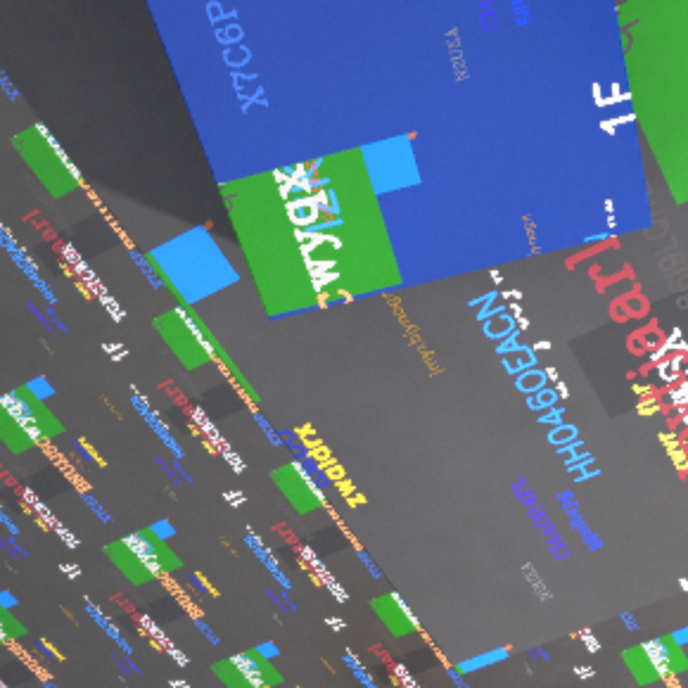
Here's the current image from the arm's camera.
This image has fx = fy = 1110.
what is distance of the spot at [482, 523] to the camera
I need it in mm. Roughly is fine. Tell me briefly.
Roughly 564 mm from the viewpoint.
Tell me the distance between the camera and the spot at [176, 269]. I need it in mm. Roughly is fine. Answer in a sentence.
I'd say 484 mm.
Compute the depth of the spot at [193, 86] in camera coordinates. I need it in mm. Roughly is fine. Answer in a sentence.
It's 386 mm away.
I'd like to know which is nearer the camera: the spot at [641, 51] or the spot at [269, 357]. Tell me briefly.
Closer: the spot at [641, 51]
